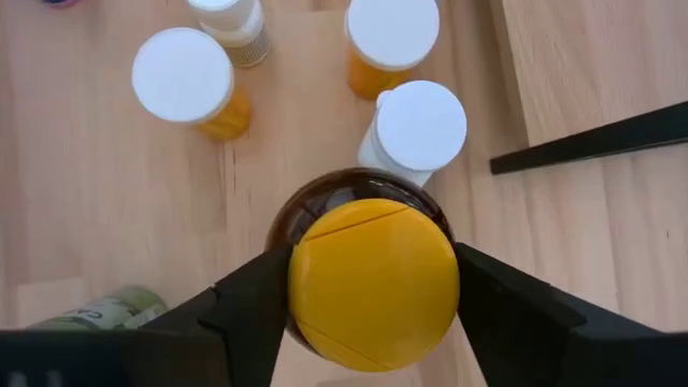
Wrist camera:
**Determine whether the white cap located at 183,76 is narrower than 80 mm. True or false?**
true

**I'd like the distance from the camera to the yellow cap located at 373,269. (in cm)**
Looks like 9 cm.

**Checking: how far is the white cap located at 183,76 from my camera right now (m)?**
Estimated at 0.16 m.

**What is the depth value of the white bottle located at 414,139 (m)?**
The white bottle located at 414,139 sits about 0.15 m away.

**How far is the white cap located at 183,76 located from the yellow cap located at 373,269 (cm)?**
Around 13 cm, point to point.

